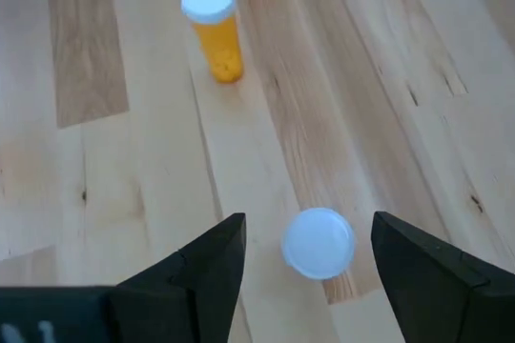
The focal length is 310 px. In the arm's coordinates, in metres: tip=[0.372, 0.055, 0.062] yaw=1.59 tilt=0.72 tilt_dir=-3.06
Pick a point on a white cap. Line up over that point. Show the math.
White cap: at (319, 243)
Going straight down, the gripper lands at: (311, 229)
Error right in the picture ≈ 0.003 m
Error up in the picture ≈ -0.005 m
Picture right, in the arm's axes = (cos(yaw), sin(yaw)) = (cos(1.59), sin(1.59)) = (-0.019, 1.000)
Picture up, in the arm's axes = (-sin(yaw), cos(yaw)) = (-1.000, -0.019)
Move = error right × picture right + error up × picture up = 0.003 × (-0.019, 1.000) + (-0.005) × (-1.000, -0.019) = (0.005, 0.003) m
Target = tip + move = (0.372, 0.055) + (0.005, 0.003) = (0.377, 0.058) m
Length of the move = √(0.005² + 0.003²) = 0.006 m
Already lined up (within 0.02 m)? 0.006 < 0.02, so yes
